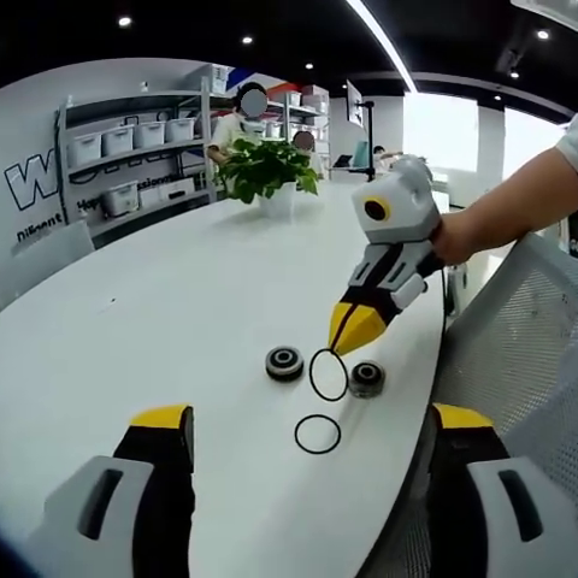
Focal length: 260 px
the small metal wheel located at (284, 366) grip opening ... 4.3 cm
